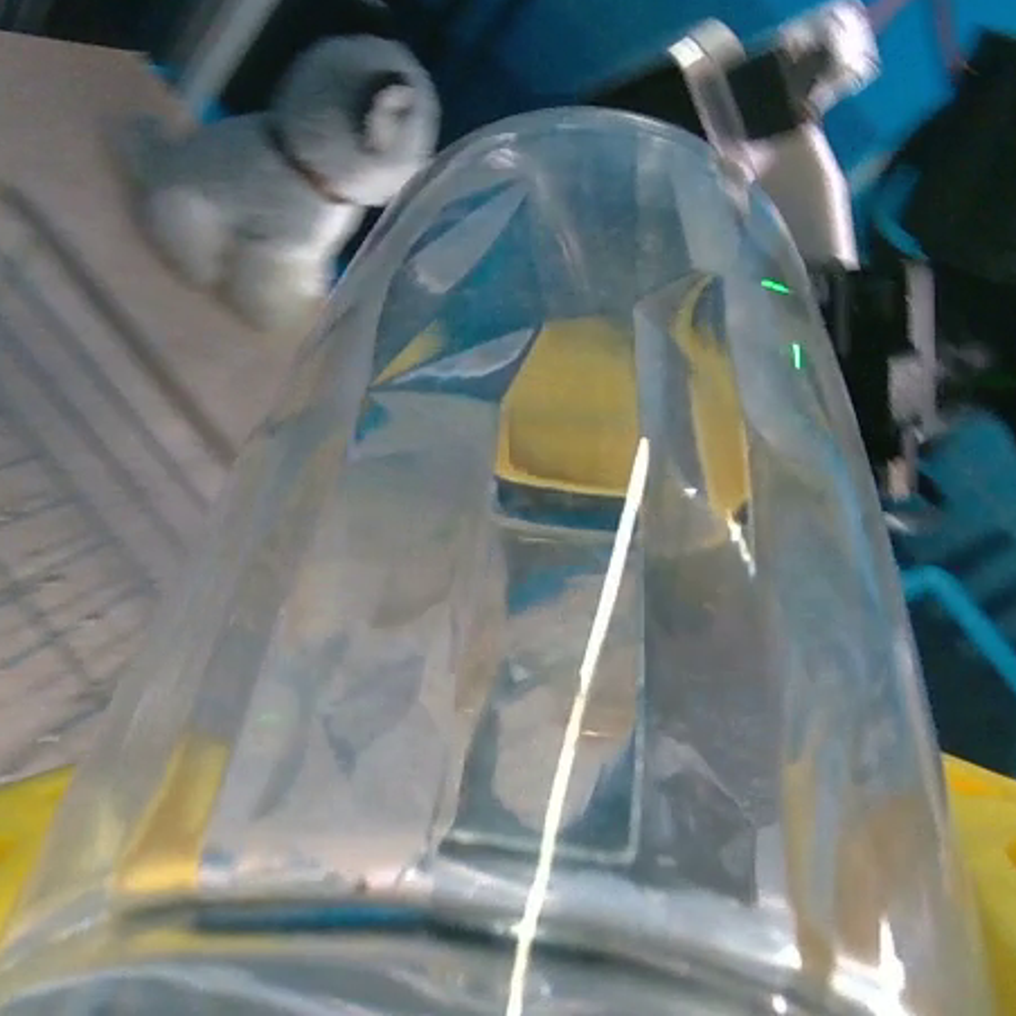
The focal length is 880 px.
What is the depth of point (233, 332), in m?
0.664
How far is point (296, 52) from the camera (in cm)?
82.1
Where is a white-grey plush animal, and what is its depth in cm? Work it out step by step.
Pixel: (253, 203)
Edges: (162, 254), (437, 118)
Span in the image = √((437 - 162)² + (254 - 118)²) = 307 px
Real span ≈ 22.6 cm
Depth = focal length × real span / span in the image = 880 × 22.6 / 307 = 64.8 cm
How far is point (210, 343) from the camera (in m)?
0.641
